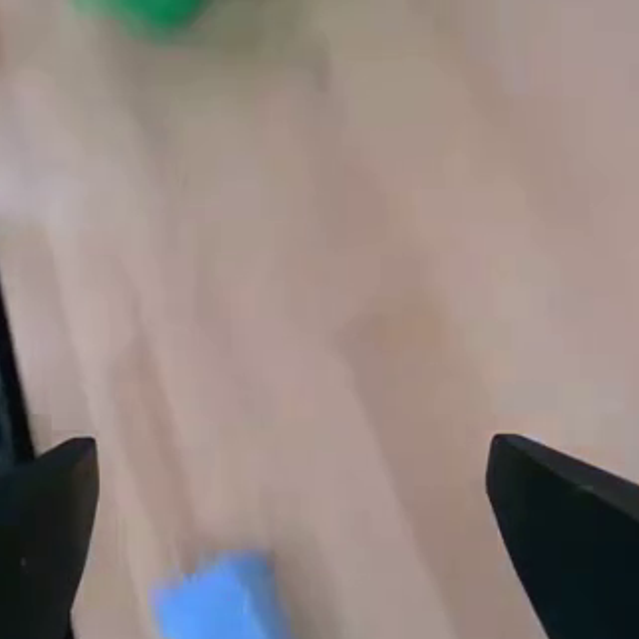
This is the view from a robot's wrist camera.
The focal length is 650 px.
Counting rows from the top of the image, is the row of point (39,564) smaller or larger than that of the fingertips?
larger

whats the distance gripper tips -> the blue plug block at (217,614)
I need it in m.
0.180

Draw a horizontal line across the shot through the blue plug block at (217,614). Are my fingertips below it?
no

